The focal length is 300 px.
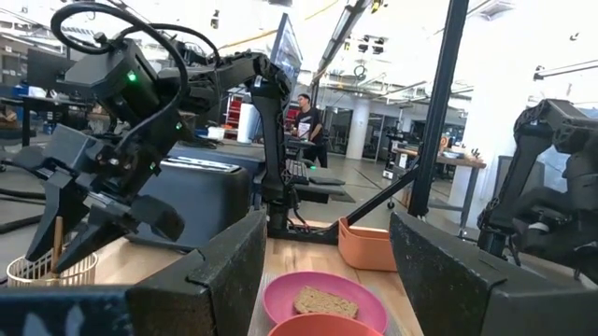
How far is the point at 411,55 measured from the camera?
5.259 m

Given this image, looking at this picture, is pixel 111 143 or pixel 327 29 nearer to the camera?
pixel 111 143

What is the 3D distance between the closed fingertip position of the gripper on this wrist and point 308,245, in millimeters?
689

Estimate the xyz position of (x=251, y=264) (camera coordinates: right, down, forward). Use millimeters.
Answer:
(-14, 27, 86)

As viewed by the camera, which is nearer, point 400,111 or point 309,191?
point 309,191

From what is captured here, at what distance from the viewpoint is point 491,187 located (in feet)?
12.369

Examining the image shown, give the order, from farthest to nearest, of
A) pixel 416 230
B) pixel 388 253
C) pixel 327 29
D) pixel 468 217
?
pixel 327 29, pixel 468 217, pixel 388 253, pixel 416 230

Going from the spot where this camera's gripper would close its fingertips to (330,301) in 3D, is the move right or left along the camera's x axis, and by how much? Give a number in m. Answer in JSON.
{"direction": "right", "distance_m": 0.037}

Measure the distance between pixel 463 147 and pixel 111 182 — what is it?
14.918ft

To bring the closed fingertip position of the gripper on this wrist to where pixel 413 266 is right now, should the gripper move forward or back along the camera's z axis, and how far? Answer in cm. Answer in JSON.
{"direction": "back", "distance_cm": 2.1}

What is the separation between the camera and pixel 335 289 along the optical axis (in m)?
0.543

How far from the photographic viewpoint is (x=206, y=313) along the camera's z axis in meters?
0.057

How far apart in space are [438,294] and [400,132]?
18.575 feet

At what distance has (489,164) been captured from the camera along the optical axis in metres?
3.856

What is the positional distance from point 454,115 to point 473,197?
1345 mm

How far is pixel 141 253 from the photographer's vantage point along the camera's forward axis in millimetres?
591

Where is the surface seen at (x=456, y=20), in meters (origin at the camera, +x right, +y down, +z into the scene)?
(0.370, -0.362, 0.717)

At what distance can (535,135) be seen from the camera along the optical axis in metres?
0.714

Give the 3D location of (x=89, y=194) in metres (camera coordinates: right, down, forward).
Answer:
(-0.222, 0.025, 0.314)

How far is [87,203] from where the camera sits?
330 millimetres

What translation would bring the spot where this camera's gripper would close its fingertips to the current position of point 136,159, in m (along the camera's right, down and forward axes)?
(-0.187, -0.032, 0.214)

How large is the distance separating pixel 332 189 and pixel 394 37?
4870 mm

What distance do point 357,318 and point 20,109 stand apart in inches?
195.67

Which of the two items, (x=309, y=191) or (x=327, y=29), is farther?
(x=327, y=29)

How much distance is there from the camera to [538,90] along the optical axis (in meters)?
3.736

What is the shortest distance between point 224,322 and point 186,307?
0.81 inches

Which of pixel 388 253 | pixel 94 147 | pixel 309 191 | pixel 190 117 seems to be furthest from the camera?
pixel 309 191
